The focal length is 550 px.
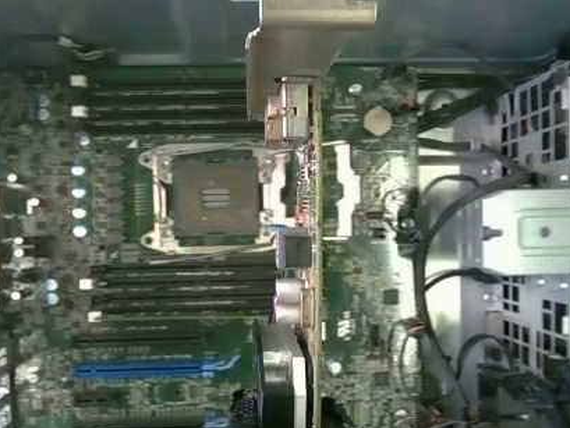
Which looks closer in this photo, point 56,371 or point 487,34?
point 487,34

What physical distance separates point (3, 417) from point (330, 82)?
12.50 inches

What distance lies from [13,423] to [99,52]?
0.258 m

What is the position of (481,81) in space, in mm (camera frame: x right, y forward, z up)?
(142, 410, 96)

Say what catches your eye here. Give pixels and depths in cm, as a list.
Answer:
- gpu (298, 329): 14.7 cm
- CPU socket (209, 195): 37.8 cm

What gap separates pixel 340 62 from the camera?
390 mm

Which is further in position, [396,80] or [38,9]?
[396,80]

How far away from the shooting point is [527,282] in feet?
1.206

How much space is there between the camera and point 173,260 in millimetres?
373

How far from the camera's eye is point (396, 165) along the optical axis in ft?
1.287

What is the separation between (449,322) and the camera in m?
0.406

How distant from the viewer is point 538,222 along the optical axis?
0.316 metres

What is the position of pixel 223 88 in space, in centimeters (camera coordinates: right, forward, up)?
(-4.2, 38.1, 8.6)

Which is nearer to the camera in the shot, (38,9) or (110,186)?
(38,9)

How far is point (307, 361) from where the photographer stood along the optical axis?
0.447 feet

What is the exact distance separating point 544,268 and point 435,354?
11.5 centimetres

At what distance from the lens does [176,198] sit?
376 millimetres
